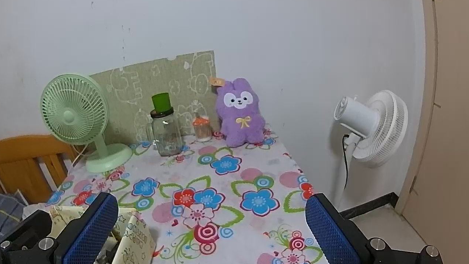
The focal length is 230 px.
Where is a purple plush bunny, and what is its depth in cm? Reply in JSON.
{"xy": [242, 122], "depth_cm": 66.5}
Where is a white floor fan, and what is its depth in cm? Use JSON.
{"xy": [377, 124], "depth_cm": 61.6}
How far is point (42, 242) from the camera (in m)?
0.064
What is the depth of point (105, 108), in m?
0.572
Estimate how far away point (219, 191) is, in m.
0.500
